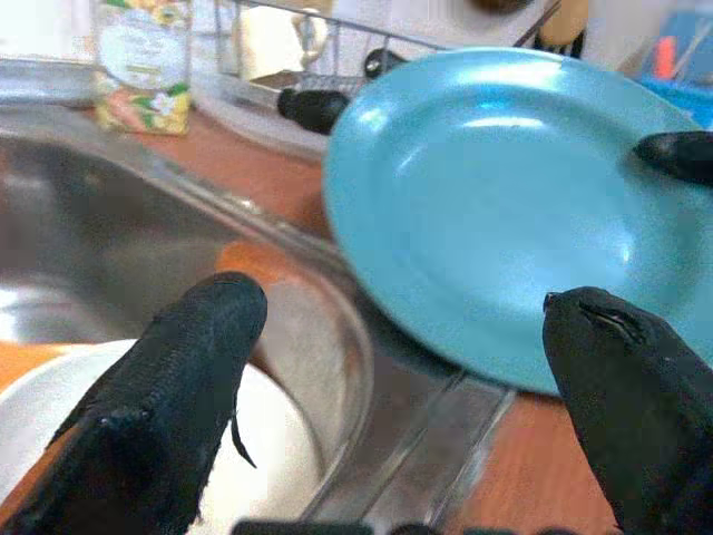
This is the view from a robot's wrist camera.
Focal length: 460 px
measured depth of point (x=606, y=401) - 76 mm
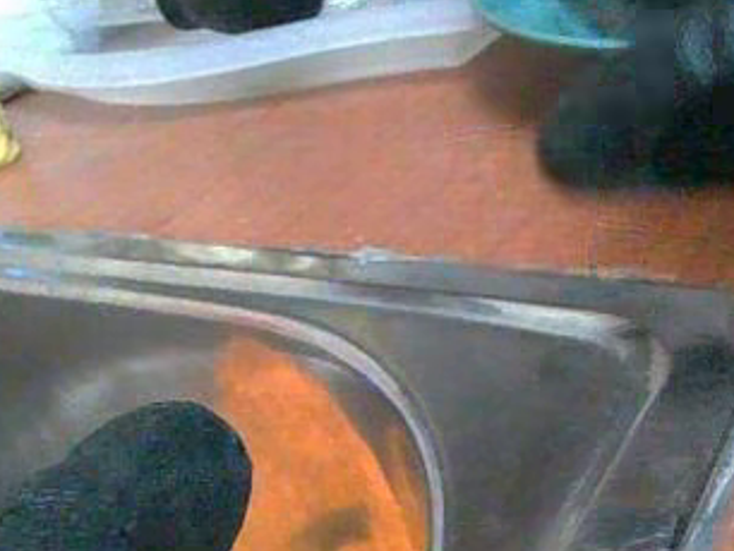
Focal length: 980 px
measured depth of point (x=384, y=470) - 220 mm
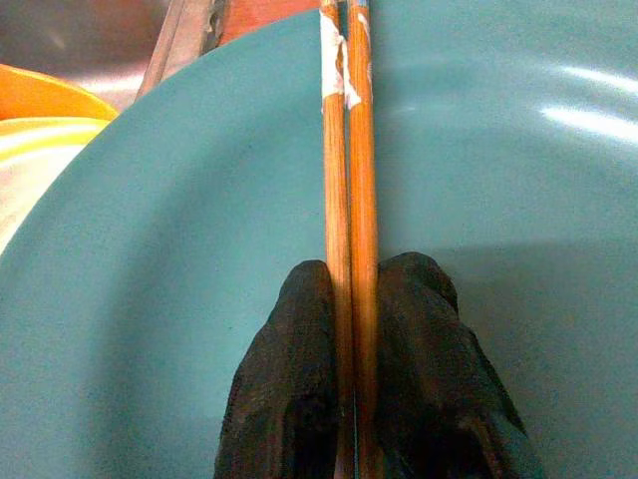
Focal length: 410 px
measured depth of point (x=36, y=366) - 90 mm
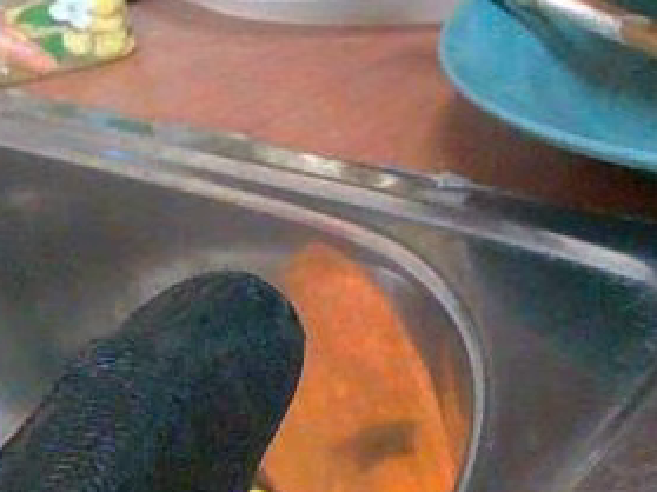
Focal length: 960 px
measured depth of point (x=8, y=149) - 381 mm
